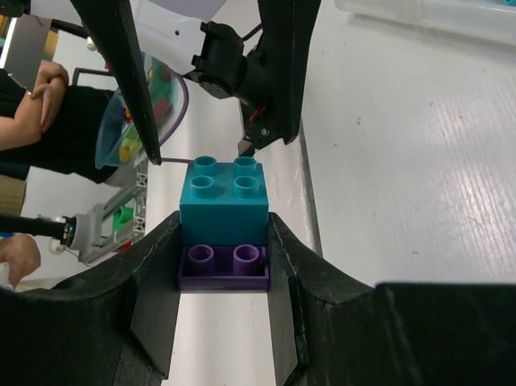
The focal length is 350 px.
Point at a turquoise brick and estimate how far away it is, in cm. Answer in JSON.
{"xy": [224, 206], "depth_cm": 12.2}
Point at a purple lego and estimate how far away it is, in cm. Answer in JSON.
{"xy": [210, 269], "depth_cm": 12.1}
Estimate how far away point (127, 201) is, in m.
0.972
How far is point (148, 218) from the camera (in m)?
0.859
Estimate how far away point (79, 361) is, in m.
0.056
